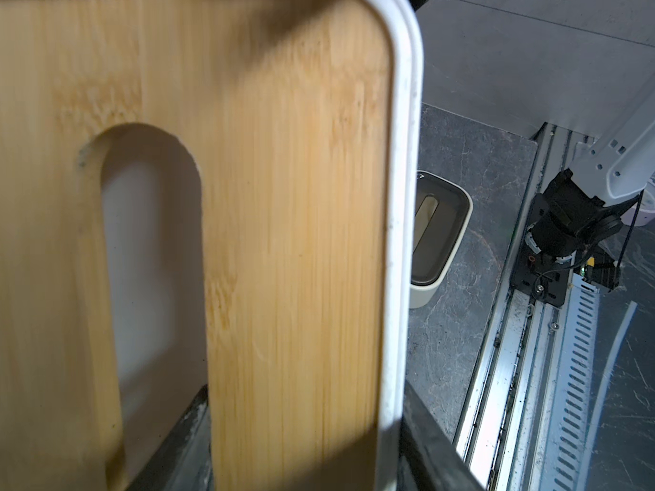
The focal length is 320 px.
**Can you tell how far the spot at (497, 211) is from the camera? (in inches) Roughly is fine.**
23 in

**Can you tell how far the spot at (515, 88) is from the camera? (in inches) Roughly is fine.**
27 in

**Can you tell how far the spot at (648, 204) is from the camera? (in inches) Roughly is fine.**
22 in

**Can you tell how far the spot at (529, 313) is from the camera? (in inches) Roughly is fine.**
20 in

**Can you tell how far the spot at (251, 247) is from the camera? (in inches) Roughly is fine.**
3 in

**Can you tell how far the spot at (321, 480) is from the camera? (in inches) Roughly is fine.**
3 in

